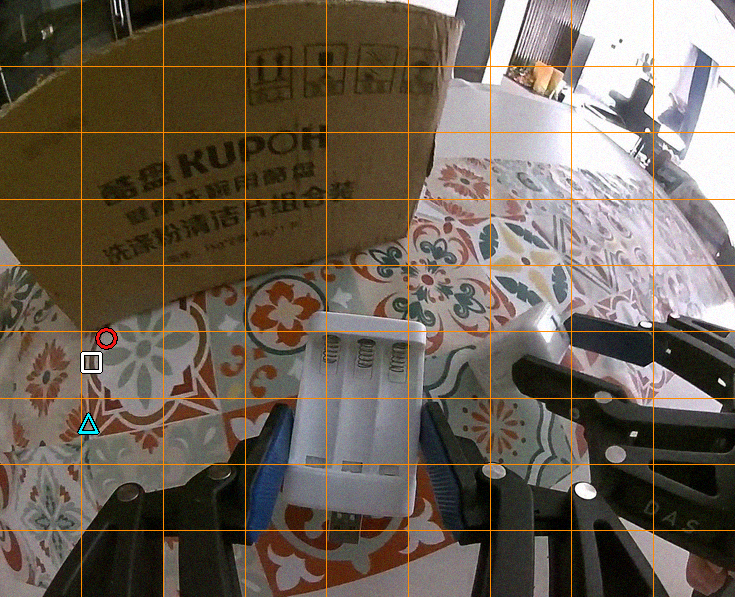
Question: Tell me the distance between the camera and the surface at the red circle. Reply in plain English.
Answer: From the lens, the surface at the red circle is about 0.155 m away.

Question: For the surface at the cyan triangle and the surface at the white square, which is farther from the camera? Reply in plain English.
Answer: Between the surface at the cyan triangle and the surface at the white square, the one lying at greater depth is the surface at the white square.

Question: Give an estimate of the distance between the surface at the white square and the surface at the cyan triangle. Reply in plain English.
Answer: From the surface at the white square to the surface at the cyan triangle it is 0.040 m.

